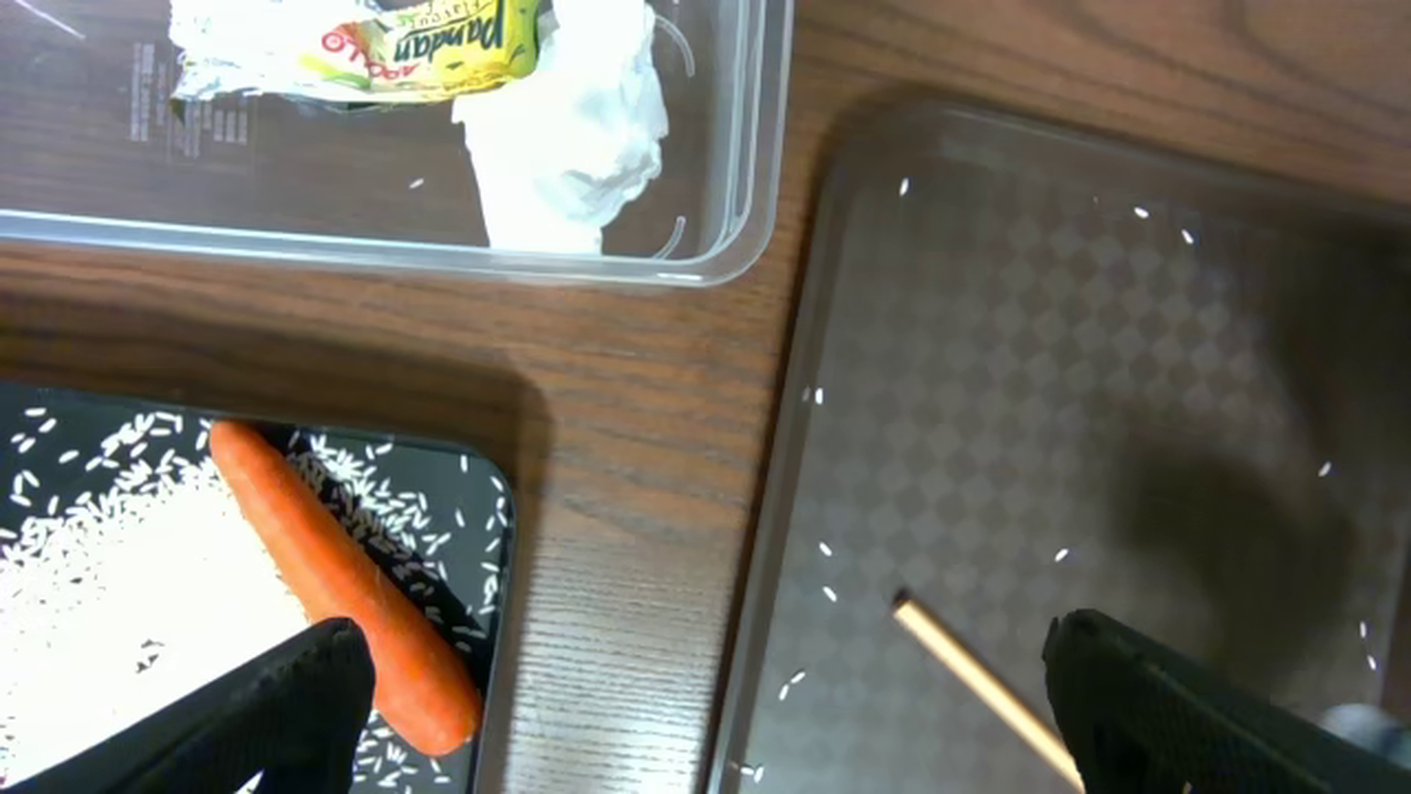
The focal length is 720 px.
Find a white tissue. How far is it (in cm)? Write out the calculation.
Pixel: (565, 129)
Edges: (466, 126), (666, 126)
Span in the image = 666 - 466 = 200 px
True span: about 7.0 cm
Depth = focal length * true span / span in the image = 720 * 7.0 / 200 = 25.2 cm
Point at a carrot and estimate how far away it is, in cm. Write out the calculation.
Pixel: (424, 698)
Edges: (223, 421), (461, 742)
Span in the image = sqrt((461 - 223)^2 + (742 - 421)^2) = 400 px
True span: about 13.9 cm
Depth = focal length * true span / span in the image = 720 * 13.9 / 400 = 25.0 cm
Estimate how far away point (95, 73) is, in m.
0.253
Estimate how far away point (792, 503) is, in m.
0.280
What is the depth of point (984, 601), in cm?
28.9
